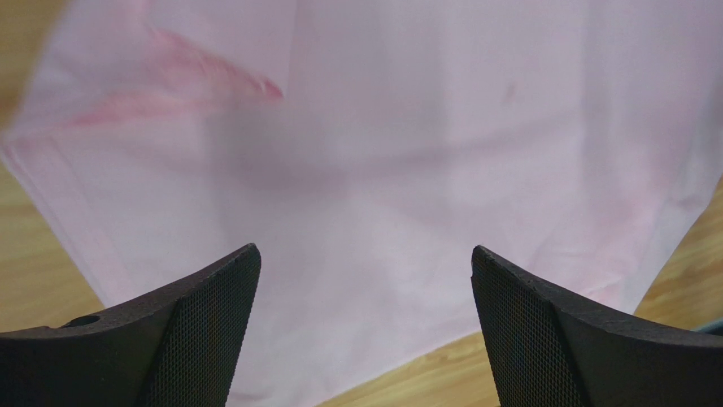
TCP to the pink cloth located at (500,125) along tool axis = 5.1 in
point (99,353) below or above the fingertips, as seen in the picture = below
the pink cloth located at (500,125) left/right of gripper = right
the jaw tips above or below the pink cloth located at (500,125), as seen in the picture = below
